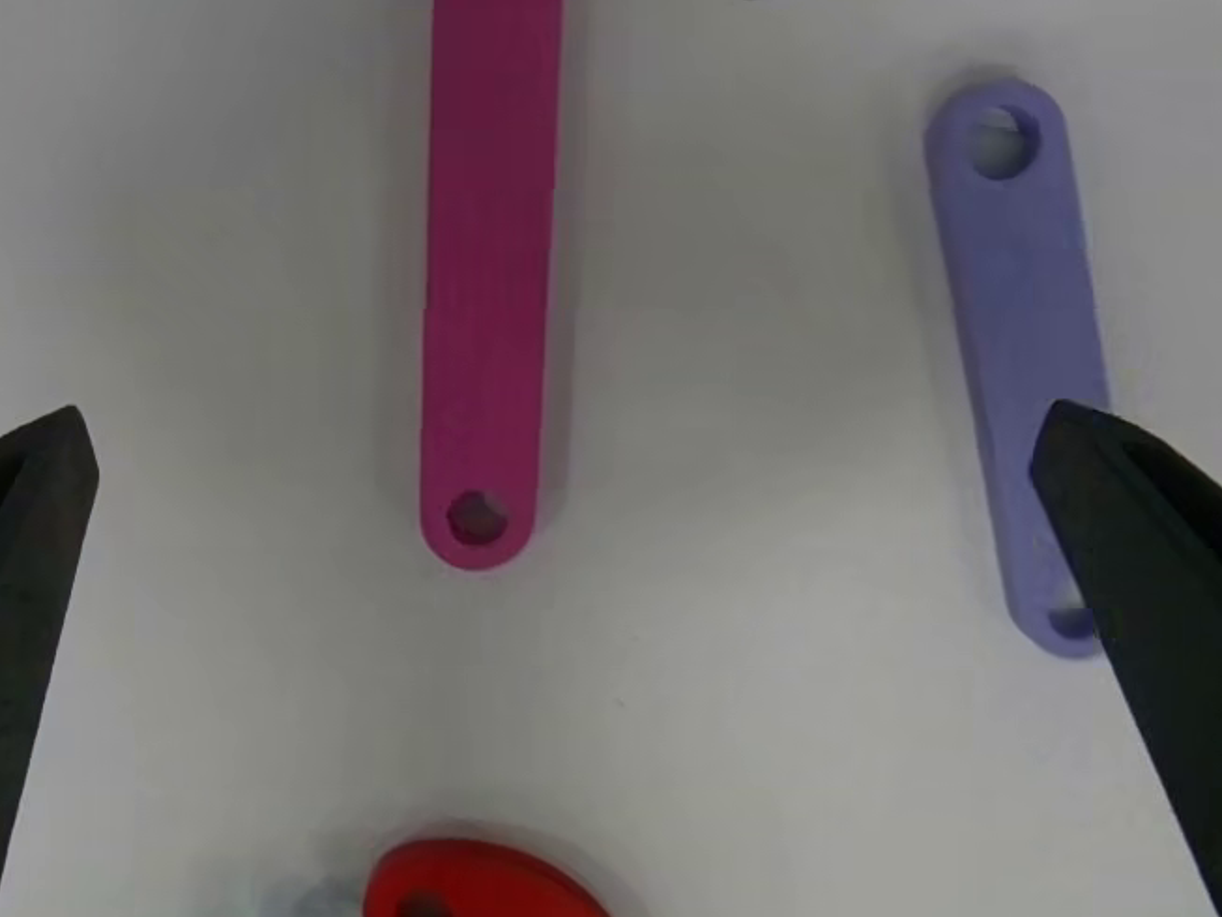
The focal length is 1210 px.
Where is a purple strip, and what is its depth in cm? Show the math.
Position in the image: (1018, 335)
Edges: (966, 380), (1103, 356)
Size in the image = √((1103 - 966)² + (380 - 356)²) = 139 px
Real size ≈ 2.0 cm
Distance from the camera = focal length × real size / size in the image = 1210 × 2.0 / 139 = 17.4 cm
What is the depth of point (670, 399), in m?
0.18
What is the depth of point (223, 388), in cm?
18.7
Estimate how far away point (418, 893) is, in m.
0.20
